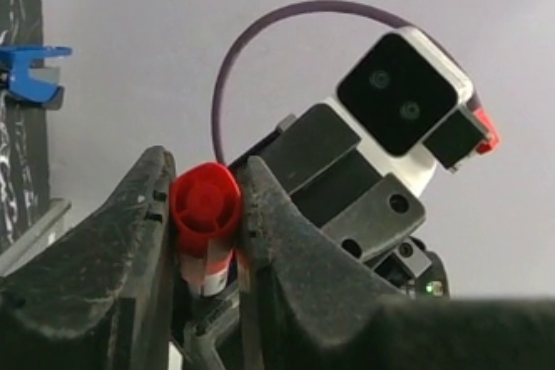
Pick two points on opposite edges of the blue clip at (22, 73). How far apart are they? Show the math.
Actual span ≈ 4.8 cm
Edges: (21, 101), (24, 46)
Span in the image = √((24 - 21)² + (101 - 46)²) = 55 px
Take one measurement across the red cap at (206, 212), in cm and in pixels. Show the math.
Actual span ≈ 1.5 cm
Edges: (206, 163), (206, 251)
Span in the image = 251 - 163 = 88 px
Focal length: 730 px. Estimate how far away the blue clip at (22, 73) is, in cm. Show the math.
Depth = focal length × actual span / span in the image = 730 × 4.8 / 55 = 63.7 cm
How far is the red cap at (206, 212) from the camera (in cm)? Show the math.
Depth = focal length × actual span / span in the image = 730 × 1.5 / 88 = 12.4 cm
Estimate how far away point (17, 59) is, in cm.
60.3
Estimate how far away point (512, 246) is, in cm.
74.7
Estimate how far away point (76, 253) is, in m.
0.090
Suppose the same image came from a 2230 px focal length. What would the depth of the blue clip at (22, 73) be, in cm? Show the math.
Depth = focal length × actual span / span in the image = 2230 × 4.8 / 55 = 194.6 cm
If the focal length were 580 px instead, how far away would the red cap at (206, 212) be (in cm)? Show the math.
Depth = focal length × actual span / span in the image = 580 × 1.5 / 88 = 9.9 cm
